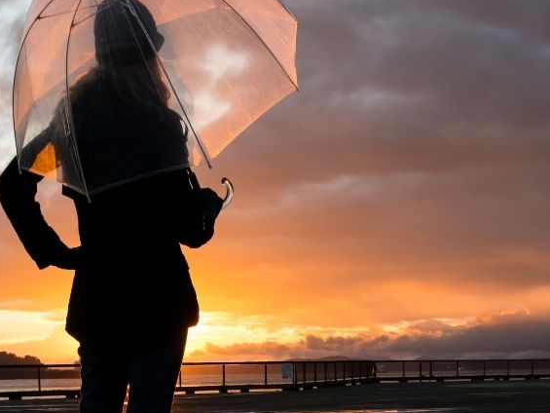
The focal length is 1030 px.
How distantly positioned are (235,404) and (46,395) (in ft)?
50.3

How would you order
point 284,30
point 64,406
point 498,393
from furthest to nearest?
1. point 498,393
2. point 64,406
3. point 284,30

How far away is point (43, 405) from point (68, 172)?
22.5 metres

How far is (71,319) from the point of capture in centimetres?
416

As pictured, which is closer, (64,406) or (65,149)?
(65,149)

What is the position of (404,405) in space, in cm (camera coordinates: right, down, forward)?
(263, 404, 2102)

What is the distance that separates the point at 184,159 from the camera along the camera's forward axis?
4.16 metres

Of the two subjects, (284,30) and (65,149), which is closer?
(65,149)

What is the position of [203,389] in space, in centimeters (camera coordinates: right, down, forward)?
(-249, 640, 3628)

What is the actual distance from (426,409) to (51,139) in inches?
616

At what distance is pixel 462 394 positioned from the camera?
91.9 feet

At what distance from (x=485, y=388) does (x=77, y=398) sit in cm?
1401

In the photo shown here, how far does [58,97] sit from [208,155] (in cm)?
77

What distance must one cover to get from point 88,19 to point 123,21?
0.22m

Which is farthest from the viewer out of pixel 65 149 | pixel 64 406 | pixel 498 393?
pixel 498 393

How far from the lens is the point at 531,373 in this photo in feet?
176

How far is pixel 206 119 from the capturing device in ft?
16.4

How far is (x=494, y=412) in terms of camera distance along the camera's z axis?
17.4 metres

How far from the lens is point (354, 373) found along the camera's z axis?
44.8 meters

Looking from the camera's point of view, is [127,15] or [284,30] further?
[284,30]

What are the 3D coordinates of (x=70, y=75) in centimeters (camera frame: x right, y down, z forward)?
(-90, -58, 453)

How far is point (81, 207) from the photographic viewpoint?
168 inches

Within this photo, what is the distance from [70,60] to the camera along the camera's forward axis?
463cm
